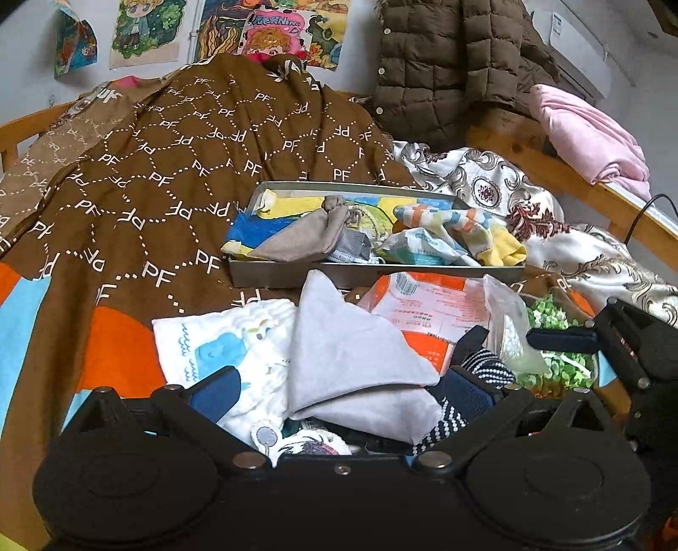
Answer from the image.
Q: which is nearer, point (134, 183) or point (312, 27)
A: point (134, 183)
Q: distance camera point (102, 413)
I need it in centimetres. Leave out the unit.
A: 7.1
Q: Determine whether point (245, 27) is located at a distance greater than 200 centimeters from the camera.
A: no
Q: Measure the straight-line distance from point (245, 27) to point (134, 183). I need it in centimetres. Leave out the unit.
A: 90.9
Q: If I'm looking through this camera, how far away is point (240, 178), in centimetres? Leave out the unit.
A: 49.8
Q: distance from camera to point (532, 184), in centimetres? Leave out the unit.
A: 56.9
